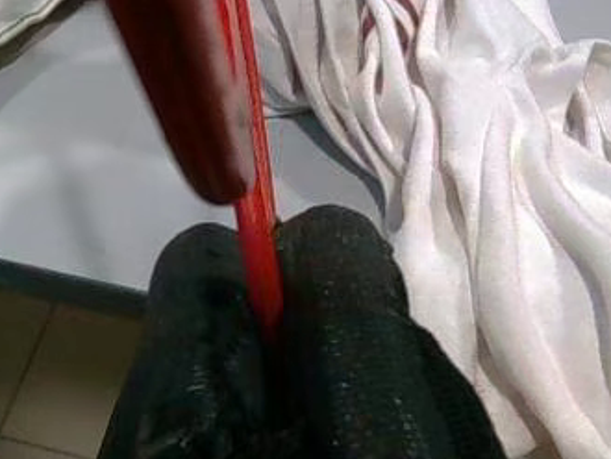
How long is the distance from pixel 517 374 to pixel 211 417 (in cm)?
16.6

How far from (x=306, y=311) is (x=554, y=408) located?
0.512 feet

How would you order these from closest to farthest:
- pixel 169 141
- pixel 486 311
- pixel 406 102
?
pixel 169 141 → pixel 486 311 → pixel 406 102

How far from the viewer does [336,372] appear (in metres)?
0.064

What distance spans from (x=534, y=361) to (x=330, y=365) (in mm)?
158

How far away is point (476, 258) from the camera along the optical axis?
22.0cm

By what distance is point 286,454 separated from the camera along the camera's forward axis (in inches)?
2.48

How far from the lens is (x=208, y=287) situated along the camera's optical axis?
0.073 meters

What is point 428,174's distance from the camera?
239mm

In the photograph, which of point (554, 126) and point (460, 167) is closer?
point (460, 167)

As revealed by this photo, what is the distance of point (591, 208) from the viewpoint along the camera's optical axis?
251mm

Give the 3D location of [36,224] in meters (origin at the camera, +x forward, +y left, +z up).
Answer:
(0.237, 0.088, 0.001)

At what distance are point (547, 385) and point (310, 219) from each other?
0.471 feet

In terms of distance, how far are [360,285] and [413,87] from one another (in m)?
0.211

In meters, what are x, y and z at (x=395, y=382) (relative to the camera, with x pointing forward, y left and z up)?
(0.063, -0.007, -0.013)

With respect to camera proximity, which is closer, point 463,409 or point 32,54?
point 463,409

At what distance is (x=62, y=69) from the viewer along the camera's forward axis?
28.9 centimetres

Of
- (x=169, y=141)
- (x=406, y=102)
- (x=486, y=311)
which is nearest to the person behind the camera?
(x=169, y=141)

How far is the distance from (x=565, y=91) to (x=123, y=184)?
0.582ft

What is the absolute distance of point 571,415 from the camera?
0.208 metres

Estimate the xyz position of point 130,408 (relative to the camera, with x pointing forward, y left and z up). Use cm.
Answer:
(6.2, 1.5, -1.5)

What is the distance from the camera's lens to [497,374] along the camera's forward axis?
0.705ft

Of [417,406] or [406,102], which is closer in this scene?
[417,406]
